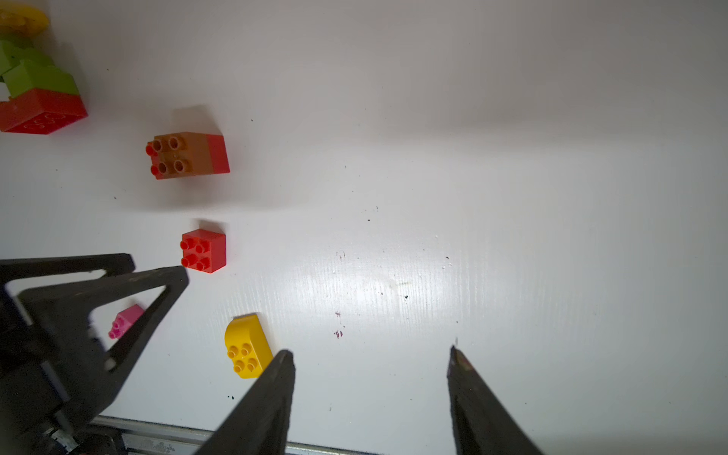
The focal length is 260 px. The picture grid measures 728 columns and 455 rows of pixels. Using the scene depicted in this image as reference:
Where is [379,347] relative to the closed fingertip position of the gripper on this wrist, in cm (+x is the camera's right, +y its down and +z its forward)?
(1.2, 5.8, 14.7)

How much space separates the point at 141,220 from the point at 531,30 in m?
0.372

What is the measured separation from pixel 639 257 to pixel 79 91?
0.497 m

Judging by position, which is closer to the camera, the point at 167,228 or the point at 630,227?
the point at 630,227

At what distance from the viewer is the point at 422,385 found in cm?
24.3

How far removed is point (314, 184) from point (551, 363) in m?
0.246

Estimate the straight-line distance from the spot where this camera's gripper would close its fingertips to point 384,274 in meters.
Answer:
0.132

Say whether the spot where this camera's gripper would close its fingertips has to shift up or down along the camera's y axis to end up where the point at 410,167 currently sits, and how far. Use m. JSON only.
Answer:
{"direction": "up", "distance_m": 0.093}

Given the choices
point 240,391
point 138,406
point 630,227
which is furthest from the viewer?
point 138,406

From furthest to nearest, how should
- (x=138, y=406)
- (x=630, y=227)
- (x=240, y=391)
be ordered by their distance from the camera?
(x=138, y=406) > (x=240, y=391) > (x=630, y=227)

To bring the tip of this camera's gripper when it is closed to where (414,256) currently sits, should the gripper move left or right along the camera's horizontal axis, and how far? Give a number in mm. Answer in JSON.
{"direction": "right", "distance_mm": 40}

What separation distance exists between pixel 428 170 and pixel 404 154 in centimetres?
2.3

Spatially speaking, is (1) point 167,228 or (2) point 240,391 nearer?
(1) point 167,228

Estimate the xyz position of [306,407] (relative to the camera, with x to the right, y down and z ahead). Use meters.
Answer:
(-0.064, 0.183, 0.274)

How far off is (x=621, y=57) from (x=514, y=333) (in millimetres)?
198

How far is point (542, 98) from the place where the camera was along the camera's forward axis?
6.98 inches

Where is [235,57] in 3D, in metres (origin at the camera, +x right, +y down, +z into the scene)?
(-0.108, -0.128, 0.209)

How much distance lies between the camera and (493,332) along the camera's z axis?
22.0cm

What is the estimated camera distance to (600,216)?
18.7 centimetres

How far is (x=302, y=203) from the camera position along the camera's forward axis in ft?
0.739

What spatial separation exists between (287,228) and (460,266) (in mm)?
155

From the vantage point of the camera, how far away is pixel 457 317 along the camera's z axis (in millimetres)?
222

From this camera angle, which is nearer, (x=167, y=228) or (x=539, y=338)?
(x=539, y=338)

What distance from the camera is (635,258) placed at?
0.188 meters

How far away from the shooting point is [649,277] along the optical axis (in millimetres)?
189

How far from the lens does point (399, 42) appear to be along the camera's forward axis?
0.609ft

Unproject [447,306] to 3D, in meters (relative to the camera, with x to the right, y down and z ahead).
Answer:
(0.071, 0.066, 0.222)
